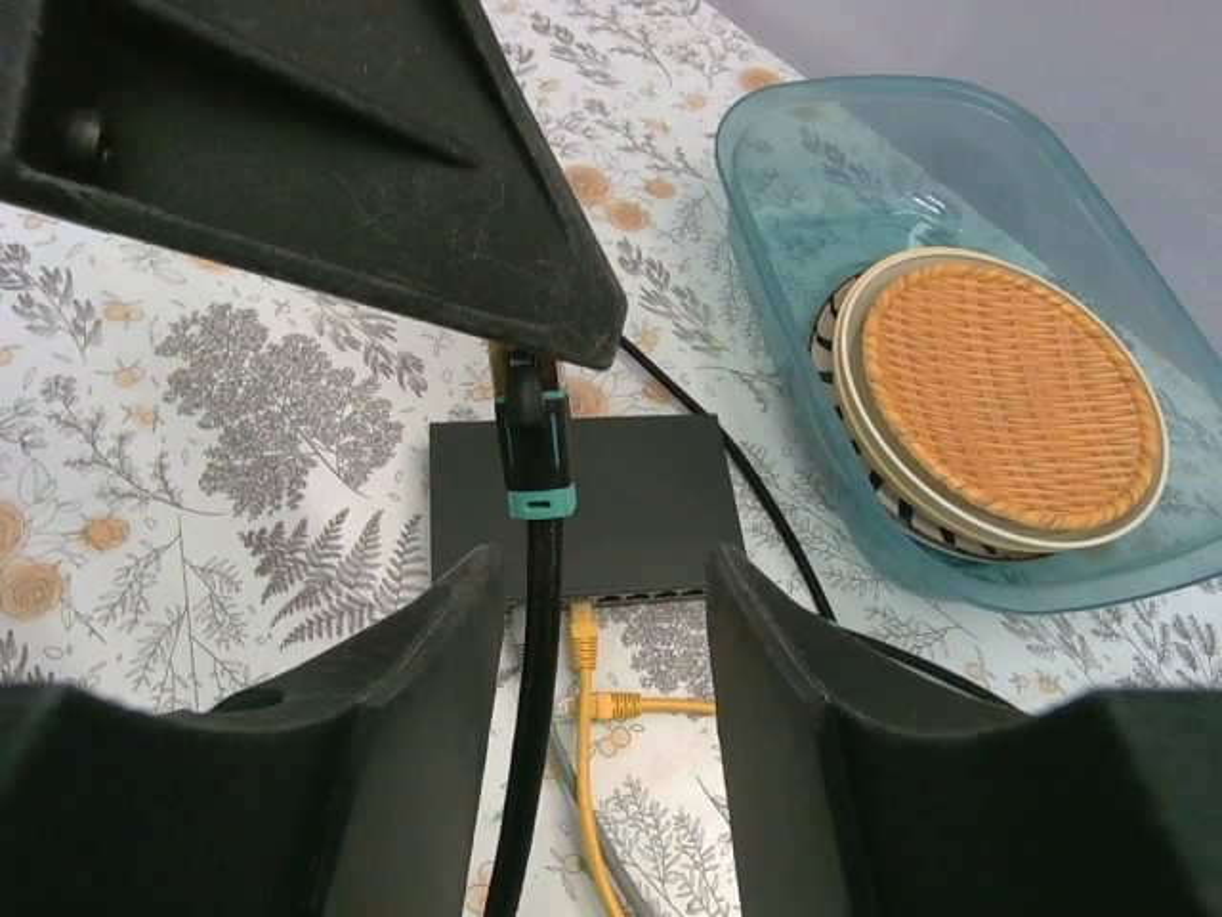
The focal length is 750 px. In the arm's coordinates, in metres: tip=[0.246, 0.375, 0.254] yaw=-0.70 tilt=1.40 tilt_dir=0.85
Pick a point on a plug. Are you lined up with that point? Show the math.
Plug: pixel (537, 449)
Where the gripper would land, going straight down: (546, 756)
Offset right in the image ≈ -0.016 m
Offset up in the image ≈ 0.008 m
Image right, in the arm's axes = (cos(yaw), sin(yaw)) = (cos(-0.70), sin(-0.70)) = (0.765, -0.644)
Image up, in the arm's axes = (-sin(yaw), cos(yaw)) = (0.644, 0.765)
Move = offset right * image right + offset up * image up = -0.016 * (0.765, -0.644) + 0.008 * (0.644, 0.765) = (-0.007, 0.016) m
New position = tip + move = (0.246, 0.375) + (-0.007, 0.016) = (0.239, 0.391) m
Length of the move = sqrt((-0.007)^2 + 0.016^2) = 0.017 m
Lined up (within 0.02 m)? 0.017 < 0.02, so yes
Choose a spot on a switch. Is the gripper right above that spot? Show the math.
Switch: pixel (640, 501)
Where the gripper would land, going straight down: (546, 756)
Offset right in the image ≈ 0.042 m
Offset up in the image ≈ 0.123 m
Image right, in the arm's axes = (cos(yaw), sin(yaw)) = (cos(-0.70), sin(-0.70)) = (0.765, -0.644)
Image up, in the arm's axes = (-sin(yaw), cos(yaw)) = (0.644, 0.765)
Move = offset right * image right + offset up * image up = 0.042 * (0.765, -0.644) + 0.123 * (0.644, 0.765) = (0.111, 0.067) m
New position = tip + move = (0.246, 0.375) + (0.111, 0.067) = (0.357, 0.442) m
Length of the move = sqrt(0.111^2 + 0.067^2) = 0.130 m
Lined up (within 0.02 m)? 0.130 >= 0.02, so no
